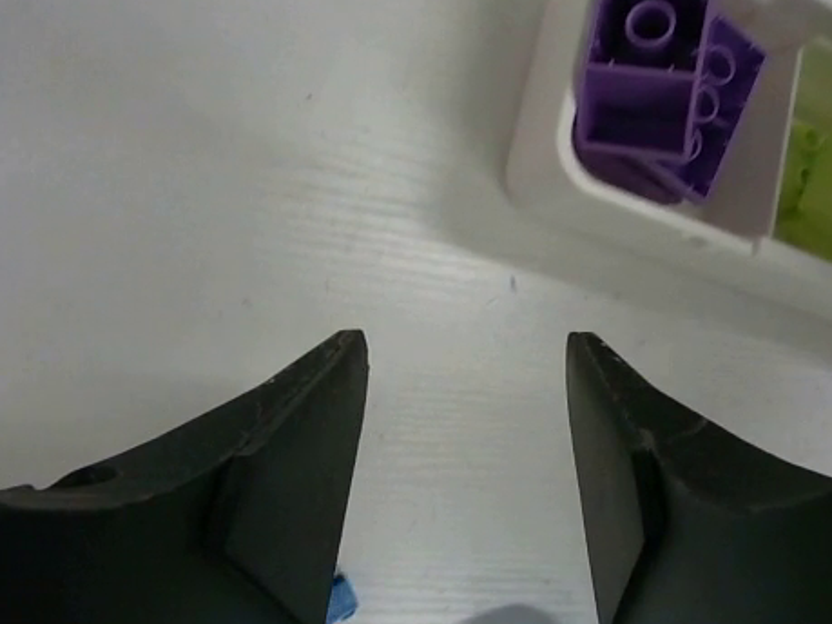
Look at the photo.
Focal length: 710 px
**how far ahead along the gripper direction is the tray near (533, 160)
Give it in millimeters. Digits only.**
84

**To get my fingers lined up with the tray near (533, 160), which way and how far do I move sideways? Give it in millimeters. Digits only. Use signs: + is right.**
+15

